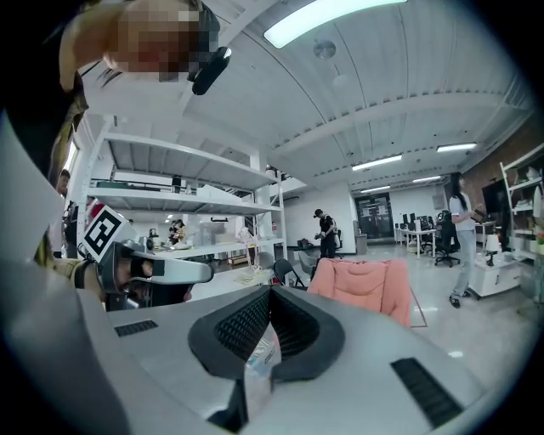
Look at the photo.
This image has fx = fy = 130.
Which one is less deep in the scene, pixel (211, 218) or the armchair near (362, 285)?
the armchair near (362, 285)
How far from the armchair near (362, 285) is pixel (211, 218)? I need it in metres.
roughly 1.31 metres
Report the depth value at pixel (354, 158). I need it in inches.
roughly 116 inches
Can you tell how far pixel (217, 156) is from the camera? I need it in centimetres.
roughly 109 centimetres
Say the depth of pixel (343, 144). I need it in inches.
roughly 94 inches
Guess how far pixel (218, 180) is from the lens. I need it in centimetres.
roughly 160 centimetres
